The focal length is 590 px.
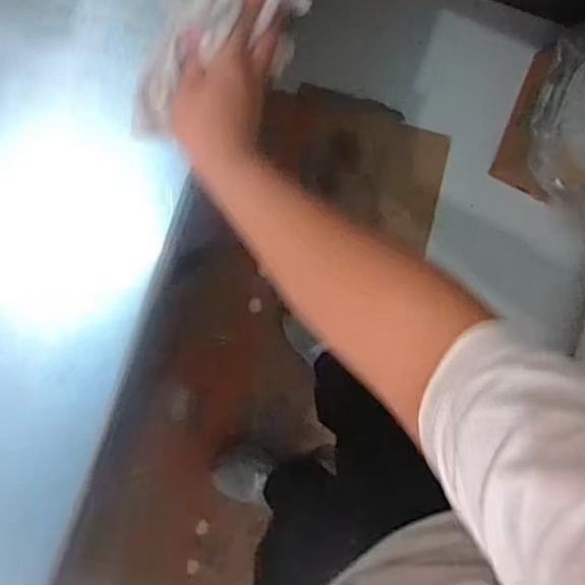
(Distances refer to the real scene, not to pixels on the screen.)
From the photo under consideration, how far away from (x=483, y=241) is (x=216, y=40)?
4.191 feet

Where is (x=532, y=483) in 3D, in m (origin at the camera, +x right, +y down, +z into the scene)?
(0.091, 0.070, 0.236)

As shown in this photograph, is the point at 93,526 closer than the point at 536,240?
Yes

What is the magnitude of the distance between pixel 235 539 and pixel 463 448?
1.077m

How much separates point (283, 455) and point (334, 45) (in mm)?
931

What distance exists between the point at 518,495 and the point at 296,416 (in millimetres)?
1099

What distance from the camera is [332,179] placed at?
48.79 inches

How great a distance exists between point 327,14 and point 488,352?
3.941ft

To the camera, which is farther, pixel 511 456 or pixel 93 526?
pixel 93 526

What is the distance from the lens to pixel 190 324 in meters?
1.278

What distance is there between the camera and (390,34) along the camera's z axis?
128.3 cm

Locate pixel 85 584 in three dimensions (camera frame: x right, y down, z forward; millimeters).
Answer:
(-386, 531, 1260)

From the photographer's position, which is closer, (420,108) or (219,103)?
(219,103)

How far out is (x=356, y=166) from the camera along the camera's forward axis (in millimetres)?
1219

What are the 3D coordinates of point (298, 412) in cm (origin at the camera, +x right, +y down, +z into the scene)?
(1.5, 24.2, 132.4)

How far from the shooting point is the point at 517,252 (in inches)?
58.83

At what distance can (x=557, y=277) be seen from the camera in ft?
4.711

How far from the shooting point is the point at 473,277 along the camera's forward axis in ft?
5.272

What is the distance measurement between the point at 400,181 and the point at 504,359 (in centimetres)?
97.0

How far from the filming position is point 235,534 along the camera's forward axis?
1.263 meters

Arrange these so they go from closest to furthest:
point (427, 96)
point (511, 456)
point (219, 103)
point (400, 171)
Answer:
point (511, 456)
point (219, 103)
point (400, 171)
point (427, 96)

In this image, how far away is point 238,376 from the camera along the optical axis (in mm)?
1305

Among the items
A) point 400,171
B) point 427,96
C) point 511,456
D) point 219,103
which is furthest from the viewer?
point 427,96
